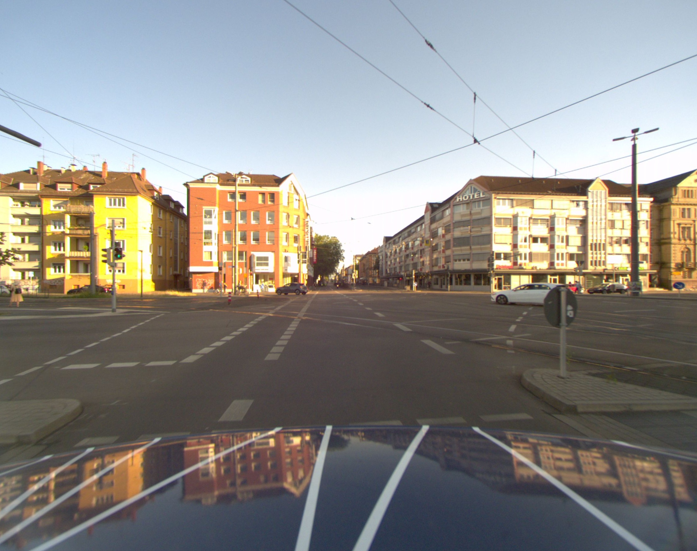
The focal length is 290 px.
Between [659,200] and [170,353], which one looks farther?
[659,200]

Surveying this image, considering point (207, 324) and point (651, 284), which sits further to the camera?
point (651, 284)

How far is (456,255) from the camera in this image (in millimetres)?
53465

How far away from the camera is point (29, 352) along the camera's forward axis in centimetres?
633

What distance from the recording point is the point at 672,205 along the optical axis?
55865 millimetres

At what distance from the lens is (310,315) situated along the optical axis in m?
13.5

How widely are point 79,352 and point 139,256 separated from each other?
42.9 m

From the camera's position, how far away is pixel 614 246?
5354 cm

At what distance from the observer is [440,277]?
6076 centimetres

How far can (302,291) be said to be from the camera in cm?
3298

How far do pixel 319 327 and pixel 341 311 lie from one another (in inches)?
208

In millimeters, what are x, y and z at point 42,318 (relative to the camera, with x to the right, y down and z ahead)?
(-13382, 1883, 11513)

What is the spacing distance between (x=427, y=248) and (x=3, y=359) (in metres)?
66.2

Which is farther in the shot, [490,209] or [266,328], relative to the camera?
[490,209]

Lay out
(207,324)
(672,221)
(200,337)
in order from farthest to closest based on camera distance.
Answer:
(672,221), (207,324), (200,337)

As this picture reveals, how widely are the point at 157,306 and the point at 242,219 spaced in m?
34.1

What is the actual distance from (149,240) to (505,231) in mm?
58435

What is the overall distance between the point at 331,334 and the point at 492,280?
146 feet

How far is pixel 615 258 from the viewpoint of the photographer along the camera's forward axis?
175ft

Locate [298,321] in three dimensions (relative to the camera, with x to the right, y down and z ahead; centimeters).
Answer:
(-207, 187, 1142)

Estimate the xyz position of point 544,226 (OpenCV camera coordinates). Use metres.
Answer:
(33.27, -8.38, 51.72)

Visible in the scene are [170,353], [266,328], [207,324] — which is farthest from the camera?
[207,324]

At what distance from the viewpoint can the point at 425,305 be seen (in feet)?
61.6
